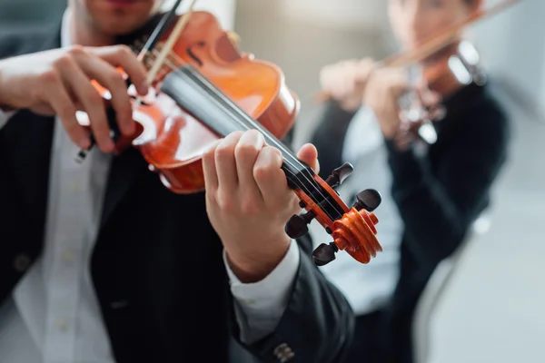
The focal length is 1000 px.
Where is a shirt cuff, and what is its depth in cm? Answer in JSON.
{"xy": [263, 297], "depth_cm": 97.6}
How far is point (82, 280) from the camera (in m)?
1.112
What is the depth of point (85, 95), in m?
0.992
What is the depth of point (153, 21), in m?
1.157
